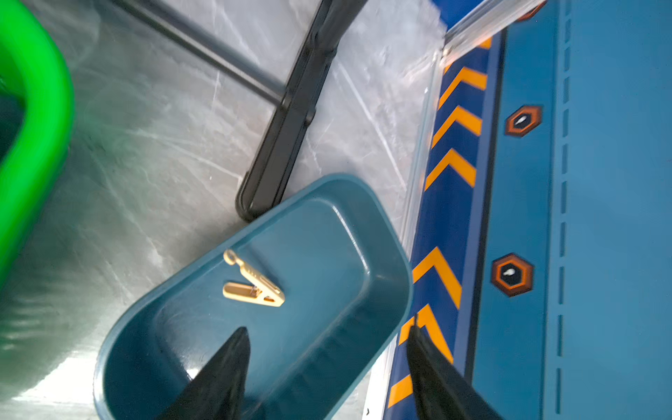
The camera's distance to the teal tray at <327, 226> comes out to 28 centimeters.
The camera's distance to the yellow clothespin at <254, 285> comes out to 24 centimeters.
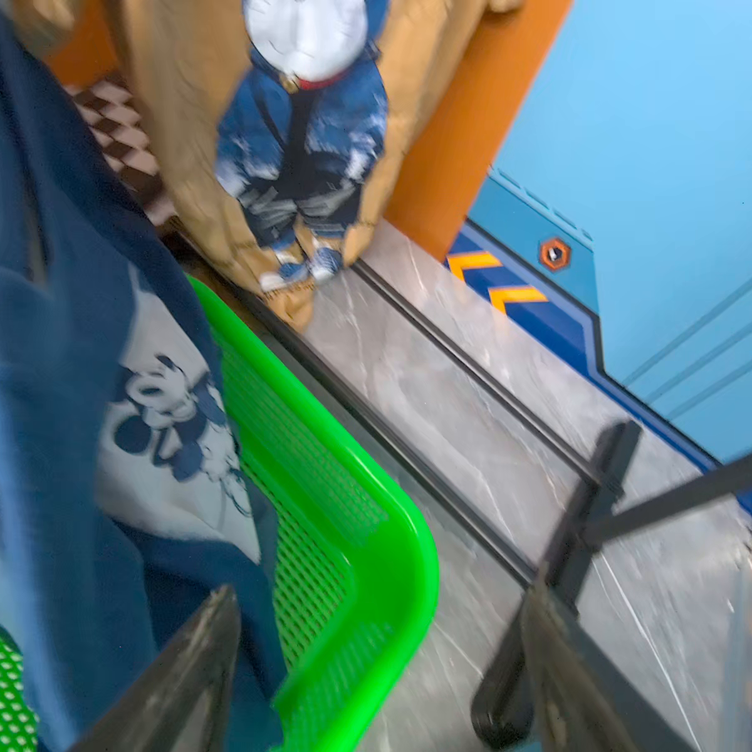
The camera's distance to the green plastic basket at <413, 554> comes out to 32 centimeters.
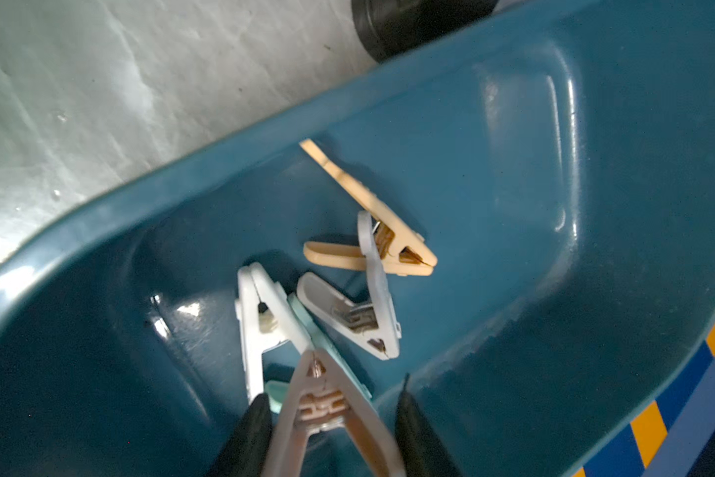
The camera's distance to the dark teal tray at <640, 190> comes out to 16 centimeters.
